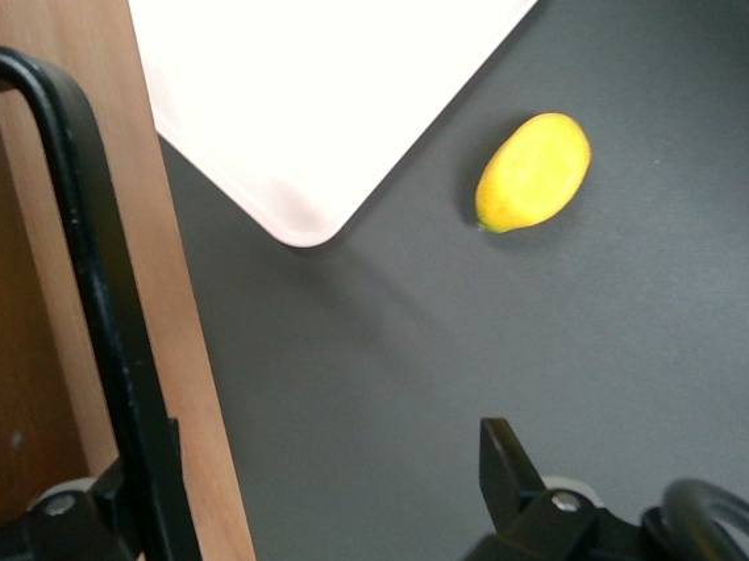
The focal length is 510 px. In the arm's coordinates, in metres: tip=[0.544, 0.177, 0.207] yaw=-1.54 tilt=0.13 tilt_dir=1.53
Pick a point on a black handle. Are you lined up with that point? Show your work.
Black handle: at (96, 267)
Going straight down, the gripper lands at: (385, 287)
Error right in the image ~ -0.037 m
Error up in the image ~ 0.057 m
Image right, in the arm's axes = (cos(yaw), sin(yaw)) = (cos(-1.54), sin(-1.54)) = (0.031, -1.000)
Image up, in the arm's axes = (-sin(yaw), cos(yaw)) = (1.000, 0.031)
Move = error right * image right + error up * image up = -0.037 * (0.031, -1.000) + 0.057 * (1.000, 0.031) = (0.056, 0.039) m
New position = tip + move = (0.544, 0.177) + (0.056, 0.039) = (0.600, 0.216) m
Distance to move = sqrt(0.056**2 + 0.039**2) = 0.068 m
Lined up (within 0.02 m)? 0.068 >= 0.02, so no
